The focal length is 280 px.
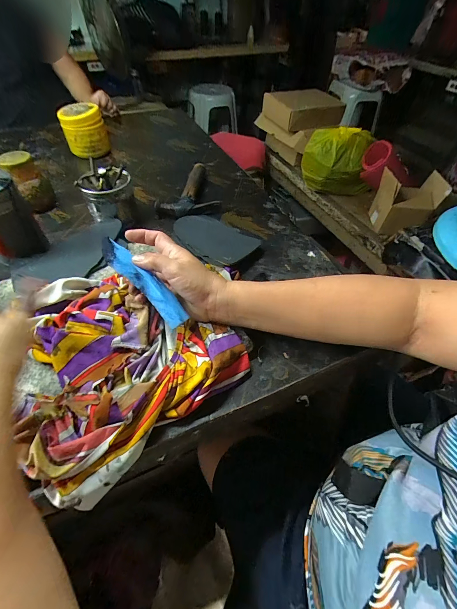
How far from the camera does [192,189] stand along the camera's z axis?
21.35 inches

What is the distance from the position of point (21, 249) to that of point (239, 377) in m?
0.378

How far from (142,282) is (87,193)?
10.03 inches

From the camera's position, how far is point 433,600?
0.521ft

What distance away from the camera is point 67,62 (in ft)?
2.942

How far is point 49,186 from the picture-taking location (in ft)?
1.816

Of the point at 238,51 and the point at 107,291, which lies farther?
the point at 238,51

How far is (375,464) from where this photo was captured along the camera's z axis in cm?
32.5

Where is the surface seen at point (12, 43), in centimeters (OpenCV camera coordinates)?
(-66.4, -80.1, 85.1)

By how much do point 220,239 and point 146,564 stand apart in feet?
2.252

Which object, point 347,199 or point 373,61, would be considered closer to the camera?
point 347,199

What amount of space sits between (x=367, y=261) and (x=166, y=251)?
33.39 inches

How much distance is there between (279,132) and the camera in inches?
44.95

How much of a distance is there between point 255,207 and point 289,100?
0.899 metres

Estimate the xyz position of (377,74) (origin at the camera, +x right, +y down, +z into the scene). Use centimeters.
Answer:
(81.9, -126.5, 152.8)

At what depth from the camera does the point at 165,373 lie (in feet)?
0.984

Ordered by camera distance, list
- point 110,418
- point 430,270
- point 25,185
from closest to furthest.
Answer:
1. point 110,418
2. point 25,185
3. point 430,270

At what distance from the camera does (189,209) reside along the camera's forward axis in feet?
1.690

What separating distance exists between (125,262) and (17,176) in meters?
0.370

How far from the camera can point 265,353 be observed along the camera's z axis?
1.144ft

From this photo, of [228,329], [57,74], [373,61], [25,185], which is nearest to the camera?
[228,329]

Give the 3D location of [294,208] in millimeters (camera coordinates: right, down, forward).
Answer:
(306, -443, 1279)

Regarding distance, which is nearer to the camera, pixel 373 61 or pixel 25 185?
pixel 25 185
